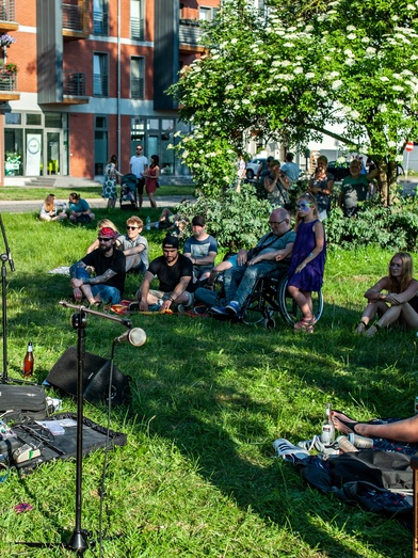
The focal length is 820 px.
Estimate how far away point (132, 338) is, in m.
3.322
